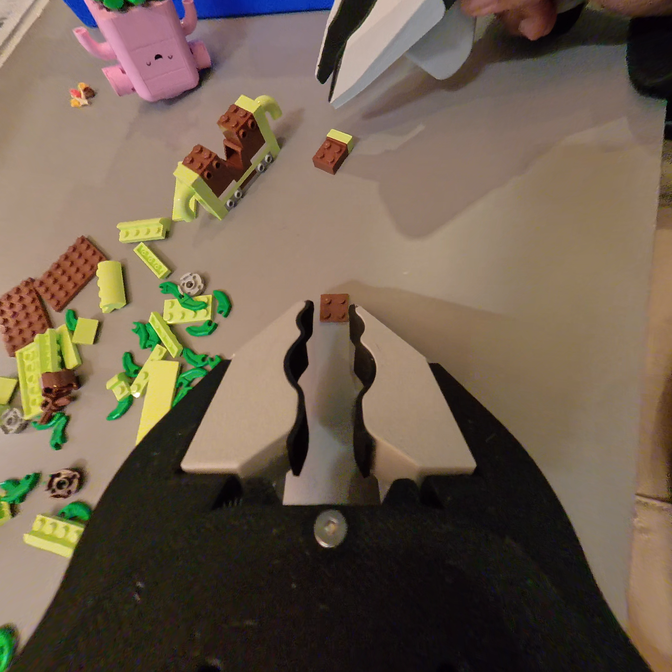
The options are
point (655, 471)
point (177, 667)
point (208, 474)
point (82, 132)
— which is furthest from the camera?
point (82, 132)

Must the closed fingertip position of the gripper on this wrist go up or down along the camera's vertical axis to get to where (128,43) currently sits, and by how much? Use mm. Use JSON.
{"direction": "up", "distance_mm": 174}

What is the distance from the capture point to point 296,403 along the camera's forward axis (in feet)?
0.26

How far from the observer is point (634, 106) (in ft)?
0.53

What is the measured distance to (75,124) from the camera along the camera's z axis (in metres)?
0.24

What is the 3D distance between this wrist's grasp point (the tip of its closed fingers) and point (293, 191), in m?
0.09

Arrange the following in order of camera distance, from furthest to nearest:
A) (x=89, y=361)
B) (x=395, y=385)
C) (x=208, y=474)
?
(x=89, y=361)
(x=395, y=385)
(x=208, y=474)

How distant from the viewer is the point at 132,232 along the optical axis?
189 millimetres

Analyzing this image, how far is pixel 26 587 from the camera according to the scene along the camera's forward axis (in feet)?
0.50

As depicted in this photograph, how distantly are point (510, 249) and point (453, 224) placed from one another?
3.4cm

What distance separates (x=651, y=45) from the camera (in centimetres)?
15.9

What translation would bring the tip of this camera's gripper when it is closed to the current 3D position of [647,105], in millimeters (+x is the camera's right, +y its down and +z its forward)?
(176, -116, 6)

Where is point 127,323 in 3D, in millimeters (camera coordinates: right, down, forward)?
(-134, -8, 182)

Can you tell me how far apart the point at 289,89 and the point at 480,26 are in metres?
0.14

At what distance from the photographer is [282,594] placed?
0.140 ft

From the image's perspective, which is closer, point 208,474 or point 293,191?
point 208,474

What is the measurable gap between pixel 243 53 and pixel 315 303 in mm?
222

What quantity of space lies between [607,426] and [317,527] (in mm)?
147

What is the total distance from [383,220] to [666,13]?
18.1 cm

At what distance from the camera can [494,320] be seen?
0.15m

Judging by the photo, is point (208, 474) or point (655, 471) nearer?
point (208, 474)

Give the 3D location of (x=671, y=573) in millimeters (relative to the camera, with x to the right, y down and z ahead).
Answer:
(143, 101, 120)

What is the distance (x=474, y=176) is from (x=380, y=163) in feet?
0.19

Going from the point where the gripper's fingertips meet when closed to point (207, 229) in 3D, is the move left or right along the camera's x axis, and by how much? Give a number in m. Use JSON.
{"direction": "left", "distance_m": 0.086}

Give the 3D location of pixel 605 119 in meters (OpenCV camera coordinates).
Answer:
(0.154, -0.124, 0.161)

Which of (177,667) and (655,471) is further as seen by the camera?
(655,471)

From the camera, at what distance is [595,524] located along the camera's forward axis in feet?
0.39
